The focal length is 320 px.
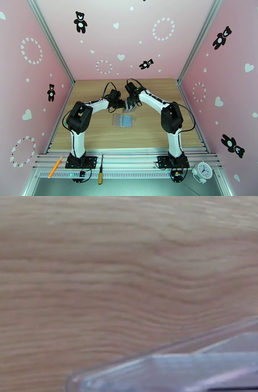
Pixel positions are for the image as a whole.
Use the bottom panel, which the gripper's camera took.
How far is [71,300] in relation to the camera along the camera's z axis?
0.108 m

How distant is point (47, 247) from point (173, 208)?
5.3 centimetres

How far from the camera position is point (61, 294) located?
10.7 centimetres

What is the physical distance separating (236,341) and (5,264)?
9.2cm

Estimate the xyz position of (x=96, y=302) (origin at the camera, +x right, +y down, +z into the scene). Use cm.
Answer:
(-1.1, 0.3, 11.1)

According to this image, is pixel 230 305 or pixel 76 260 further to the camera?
pixel 230 305

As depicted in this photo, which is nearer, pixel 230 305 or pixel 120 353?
pixel 120 353

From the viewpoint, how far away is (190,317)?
12.6cm

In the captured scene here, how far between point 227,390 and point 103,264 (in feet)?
0.200

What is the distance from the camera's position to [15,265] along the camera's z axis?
102 mm

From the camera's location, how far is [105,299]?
11.3cm

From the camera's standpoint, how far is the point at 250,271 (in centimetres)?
14.1

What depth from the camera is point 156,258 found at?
0.402ft

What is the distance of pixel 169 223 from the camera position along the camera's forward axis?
0.413 ft

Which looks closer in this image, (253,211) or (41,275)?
(41,275)

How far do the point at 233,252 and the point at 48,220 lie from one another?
8.0 centimetres

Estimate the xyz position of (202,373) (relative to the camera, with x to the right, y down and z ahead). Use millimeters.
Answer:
(21, 22, 88)
